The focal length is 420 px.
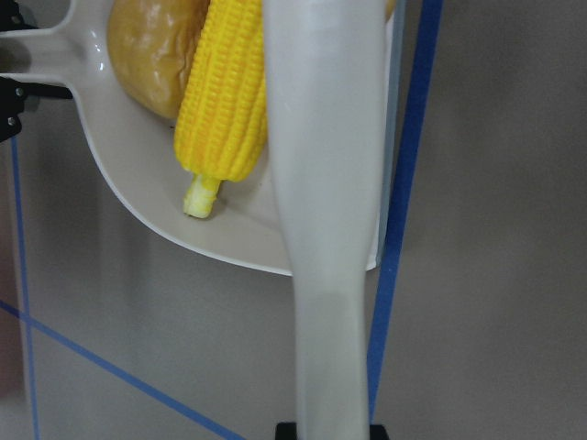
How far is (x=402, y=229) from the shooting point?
234mm

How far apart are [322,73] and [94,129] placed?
0.608 feet

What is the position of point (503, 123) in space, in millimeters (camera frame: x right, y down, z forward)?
(98, -45, 199)

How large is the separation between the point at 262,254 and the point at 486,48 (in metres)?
0.157

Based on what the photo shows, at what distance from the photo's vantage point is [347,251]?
11.2 centimetres

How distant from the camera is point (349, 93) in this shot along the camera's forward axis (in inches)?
4.18

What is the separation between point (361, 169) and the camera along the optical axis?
110 millimetres

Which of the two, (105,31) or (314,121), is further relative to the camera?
(105,31)

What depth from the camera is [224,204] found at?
0.280 metres

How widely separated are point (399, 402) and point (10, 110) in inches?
11.48

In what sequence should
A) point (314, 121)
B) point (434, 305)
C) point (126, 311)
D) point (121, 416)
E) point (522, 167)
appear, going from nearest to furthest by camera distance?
point (314, 121) → point (522, 167) → point (434, 305) → point (126, 311) → point (121, 416)

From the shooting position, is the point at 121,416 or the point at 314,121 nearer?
the point at 314,121

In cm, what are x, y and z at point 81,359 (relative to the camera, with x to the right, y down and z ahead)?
(-21.8, 14.4, 43.2)

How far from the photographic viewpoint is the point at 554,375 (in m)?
0.207

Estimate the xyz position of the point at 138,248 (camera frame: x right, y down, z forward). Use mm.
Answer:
(-130, 25, 354)

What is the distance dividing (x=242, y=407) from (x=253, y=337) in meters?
0.062

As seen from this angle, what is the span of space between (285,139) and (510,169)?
0.138m

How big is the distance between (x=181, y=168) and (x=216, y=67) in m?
0.081

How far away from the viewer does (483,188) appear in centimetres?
20.8

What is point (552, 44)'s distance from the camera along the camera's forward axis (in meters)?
0.183

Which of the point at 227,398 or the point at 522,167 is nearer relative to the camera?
the point at 522,167

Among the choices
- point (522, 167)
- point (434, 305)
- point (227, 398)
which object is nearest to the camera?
point (522, 167)

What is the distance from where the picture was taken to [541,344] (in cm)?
20.8
